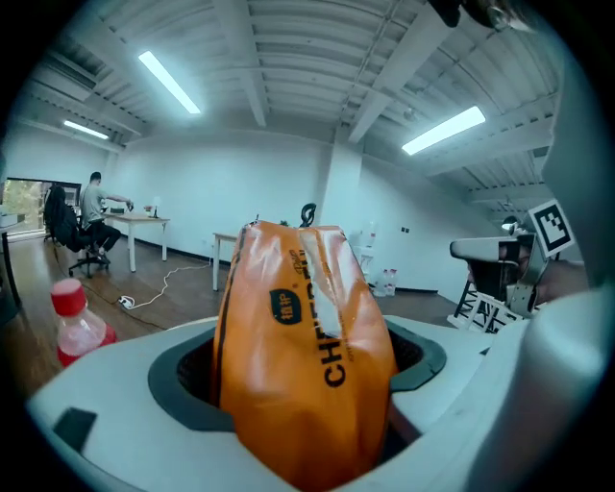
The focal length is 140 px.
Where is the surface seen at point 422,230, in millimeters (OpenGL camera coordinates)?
(2373, 316, -2539)

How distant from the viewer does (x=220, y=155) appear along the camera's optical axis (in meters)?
2.209

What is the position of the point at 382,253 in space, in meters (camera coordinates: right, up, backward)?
(1.427, -0.148, -2.562)

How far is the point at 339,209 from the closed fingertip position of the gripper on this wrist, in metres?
2.348

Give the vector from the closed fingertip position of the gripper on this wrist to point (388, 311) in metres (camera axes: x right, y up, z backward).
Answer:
(1.158, -0.902, -1.712)

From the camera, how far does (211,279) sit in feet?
6.254

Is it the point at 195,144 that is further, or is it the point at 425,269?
the point at 425,269

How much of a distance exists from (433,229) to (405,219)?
2.730 feet

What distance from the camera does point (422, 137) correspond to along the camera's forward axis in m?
1.203

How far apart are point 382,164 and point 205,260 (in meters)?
3.840

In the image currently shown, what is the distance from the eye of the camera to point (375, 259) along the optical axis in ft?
8.431

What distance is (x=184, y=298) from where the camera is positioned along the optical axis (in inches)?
50.87

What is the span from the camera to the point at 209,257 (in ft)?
8.273

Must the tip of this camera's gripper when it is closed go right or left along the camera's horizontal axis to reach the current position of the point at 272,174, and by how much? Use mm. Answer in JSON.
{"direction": "left", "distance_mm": 614}

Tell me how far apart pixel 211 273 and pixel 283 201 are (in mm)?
1703

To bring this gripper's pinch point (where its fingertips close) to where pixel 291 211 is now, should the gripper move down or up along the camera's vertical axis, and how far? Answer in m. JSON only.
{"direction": "up", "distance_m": 0.634}

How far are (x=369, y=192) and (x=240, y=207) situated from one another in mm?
2291

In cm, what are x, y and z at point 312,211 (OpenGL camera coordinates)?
(4.9, 30.3, -128.7)

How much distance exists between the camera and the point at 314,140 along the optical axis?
7.381 feet

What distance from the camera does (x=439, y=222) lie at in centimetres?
253.5

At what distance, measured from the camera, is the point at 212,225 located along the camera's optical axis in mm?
2422

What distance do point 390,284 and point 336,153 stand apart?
2.509m

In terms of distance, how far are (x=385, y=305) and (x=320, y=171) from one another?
2.465 metres
